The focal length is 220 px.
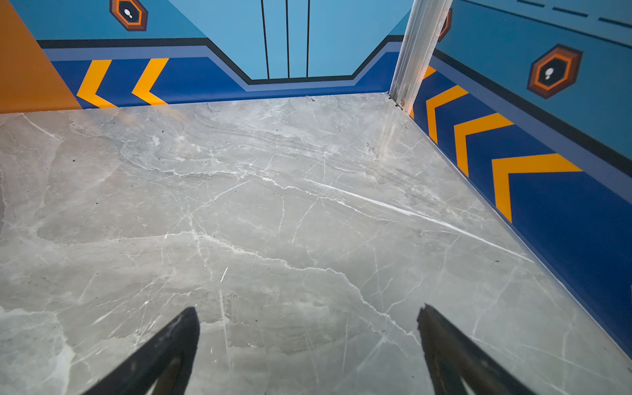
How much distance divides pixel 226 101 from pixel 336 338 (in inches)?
14.29

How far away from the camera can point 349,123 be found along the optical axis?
349 mm

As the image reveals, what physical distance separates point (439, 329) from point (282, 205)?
0.18m

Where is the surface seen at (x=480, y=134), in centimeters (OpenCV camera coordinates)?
(24.9, -7.6, 32.0)

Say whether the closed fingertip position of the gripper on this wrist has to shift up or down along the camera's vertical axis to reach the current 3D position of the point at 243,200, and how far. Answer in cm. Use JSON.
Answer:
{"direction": "up", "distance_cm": 4.1}

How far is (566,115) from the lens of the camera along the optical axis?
22.6cm

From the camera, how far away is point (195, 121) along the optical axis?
337mm

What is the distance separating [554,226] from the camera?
247 millimetres

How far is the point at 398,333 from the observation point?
16.2cm

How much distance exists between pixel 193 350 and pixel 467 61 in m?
0.44

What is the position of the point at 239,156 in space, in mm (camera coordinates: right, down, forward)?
(-89, -41, 287)

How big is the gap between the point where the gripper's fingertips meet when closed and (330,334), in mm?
83

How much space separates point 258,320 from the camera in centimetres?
16.4

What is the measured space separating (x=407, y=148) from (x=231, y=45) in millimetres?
319

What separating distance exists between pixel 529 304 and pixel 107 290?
33.7 centimetres

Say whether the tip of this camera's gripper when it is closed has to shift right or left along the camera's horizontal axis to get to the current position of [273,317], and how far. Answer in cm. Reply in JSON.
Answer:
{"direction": "left", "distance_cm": 2.5}

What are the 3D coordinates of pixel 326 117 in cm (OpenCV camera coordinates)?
(2.8, -11.1, 35.8)

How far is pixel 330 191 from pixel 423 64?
0.32 meters

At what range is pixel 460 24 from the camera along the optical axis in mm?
330

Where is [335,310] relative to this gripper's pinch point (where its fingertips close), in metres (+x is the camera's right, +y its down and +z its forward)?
(0.022, 0.036, 0.077)

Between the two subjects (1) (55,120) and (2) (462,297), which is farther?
(1) (55,120)

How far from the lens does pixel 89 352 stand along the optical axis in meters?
0.15

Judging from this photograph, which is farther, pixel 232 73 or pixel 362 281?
pixel 232 73

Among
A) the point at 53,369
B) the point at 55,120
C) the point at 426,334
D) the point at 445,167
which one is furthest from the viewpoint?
the point at 55,120

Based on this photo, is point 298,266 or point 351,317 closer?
point 351,317

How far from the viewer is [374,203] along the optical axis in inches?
9.58

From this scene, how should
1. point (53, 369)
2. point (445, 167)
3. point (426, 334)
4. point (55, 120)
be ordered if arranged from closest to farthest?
point (426, 334) → point (53, 369) → point (445, 167) → point (55, 120)
